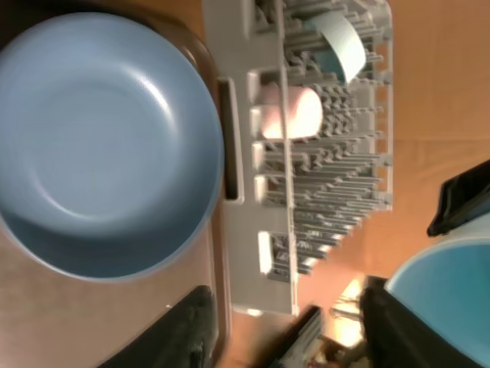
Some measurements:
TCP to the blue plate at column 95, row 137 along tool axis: 199mm.
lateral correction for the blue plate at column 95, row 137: Left.
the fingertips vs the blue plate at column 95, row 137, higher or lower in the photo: Lower.
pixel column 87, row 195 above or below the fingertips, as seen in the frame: Above.
